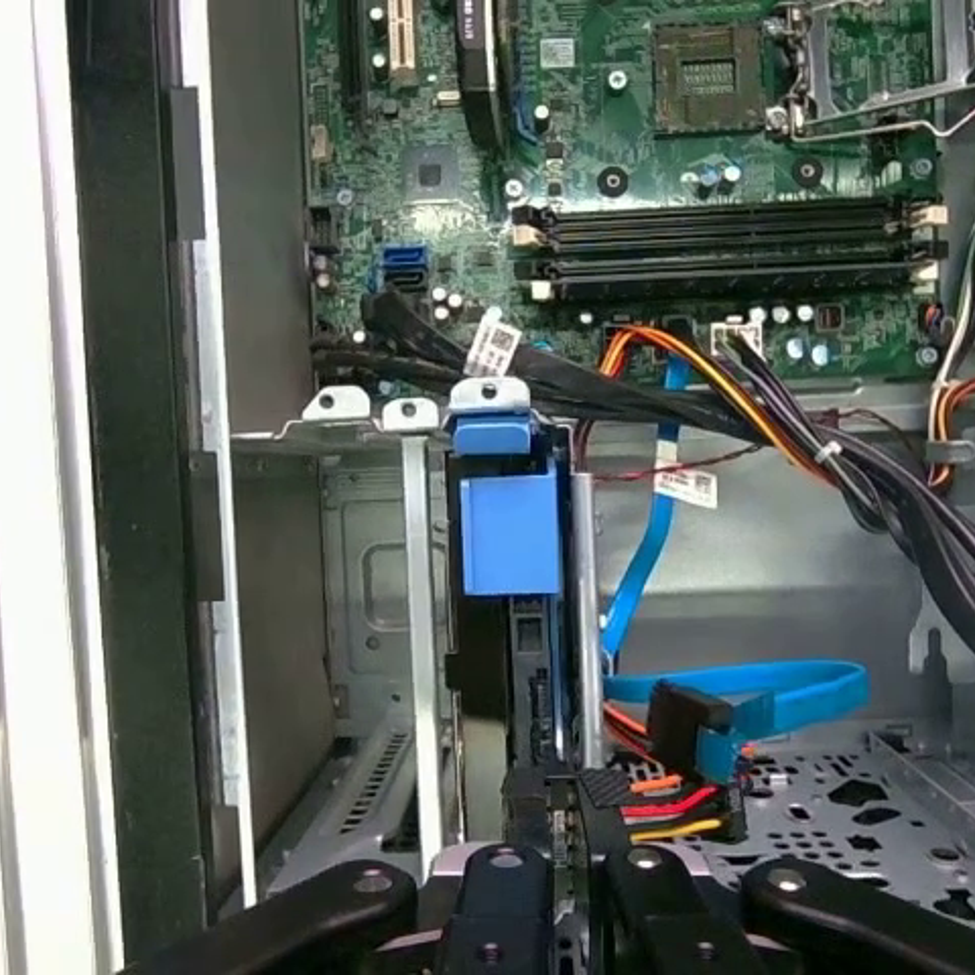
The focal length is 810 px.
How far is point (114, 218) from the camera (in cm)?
16.3
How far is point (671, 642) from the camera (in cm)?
33.7
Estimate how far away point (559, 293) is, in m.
0.302
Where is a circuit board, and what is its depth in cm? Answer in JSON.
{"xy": [638, 100], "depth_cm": 31.3}
